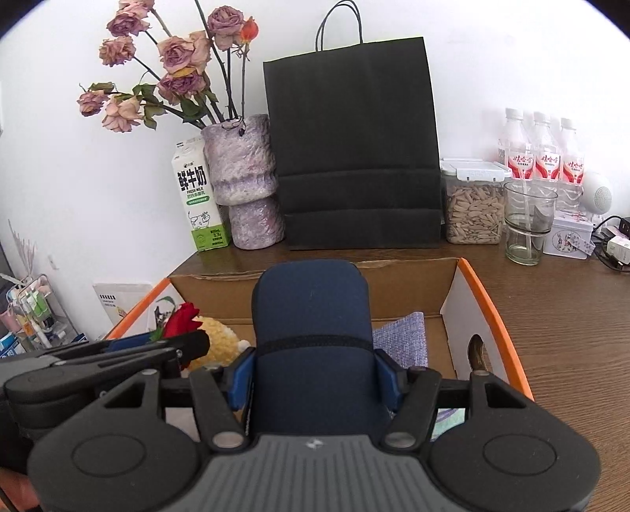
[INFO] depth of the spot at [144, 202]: 687mm
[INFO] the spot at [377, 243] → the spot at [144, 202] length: 633mm
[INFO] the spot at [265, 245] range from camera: 539mm
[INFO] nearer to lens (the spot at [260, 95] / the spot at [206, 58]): the spot at [206, 58]
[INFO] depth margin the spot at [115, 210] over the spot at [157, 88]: 311mm
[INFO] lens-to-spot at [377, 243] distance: 461mm
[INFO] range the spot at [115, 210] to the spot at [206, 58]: 633mm
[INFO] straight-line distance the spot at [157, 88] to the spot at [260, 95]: 216mm
